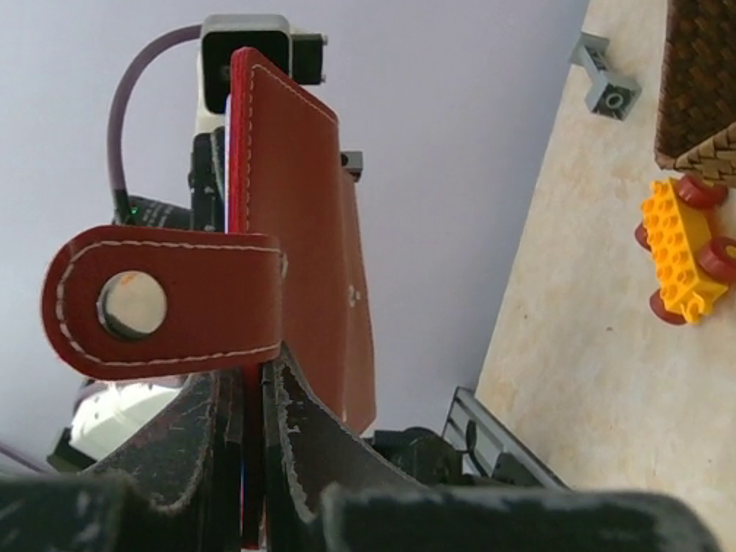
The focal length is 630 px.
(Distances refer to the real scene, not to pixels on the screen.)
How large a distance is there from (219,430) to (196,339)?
1.4cm

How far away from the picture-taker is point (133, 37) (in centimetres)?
78.0

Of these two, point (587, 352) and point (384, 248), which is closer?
point (587, 352)

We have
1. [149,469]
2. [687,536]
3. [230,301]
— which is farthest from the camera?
[230,301]

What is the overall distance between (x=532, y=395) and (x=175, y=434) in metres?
0.61

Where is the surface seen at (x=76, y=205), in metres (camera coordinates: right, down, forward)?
(-0.386, -0.094, 0.791)

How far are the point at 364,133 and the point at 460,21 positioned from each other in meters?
0.19

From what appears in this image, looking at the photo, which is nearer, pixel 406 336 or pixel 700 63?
pixel 700 63

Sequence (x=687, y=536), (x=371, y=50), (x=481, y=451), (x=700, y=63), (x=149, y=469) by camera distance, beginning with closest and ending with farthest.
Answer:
1. (x=687, y=536)
2. (x=149, y=469)
3. (x=700, y=63)
4. (x=481, y=451)
5. (x=371, y=50)

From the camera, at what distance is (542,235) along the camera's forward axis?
74.1 centimetres

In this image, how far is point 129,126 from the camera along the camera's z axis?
2.598ft

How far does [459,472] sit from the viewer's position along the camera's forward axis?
1.809ft

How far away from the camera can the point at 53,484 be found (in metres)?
0.03

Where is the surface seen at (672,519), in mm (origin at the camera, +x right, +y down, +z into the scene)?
(16, 13, 36)

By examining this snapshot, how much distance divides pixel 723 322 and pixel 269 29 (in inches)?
12.91

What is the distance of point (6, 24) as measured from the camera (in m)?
0.76

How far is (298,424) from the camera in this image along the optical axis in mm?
93

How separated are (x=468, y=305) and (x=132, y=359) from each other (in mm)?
794

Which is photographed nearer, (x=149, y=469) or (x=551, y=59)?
(x=149, y=469)

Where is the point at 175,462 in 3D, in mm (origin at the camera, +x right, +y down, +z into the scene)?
(-24, 23, 76)

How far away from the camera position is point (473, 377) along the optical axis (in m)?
0.87

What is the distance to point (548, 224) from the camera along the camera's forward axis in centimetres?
73.1

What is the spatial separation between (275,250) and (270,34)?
0.20 meters
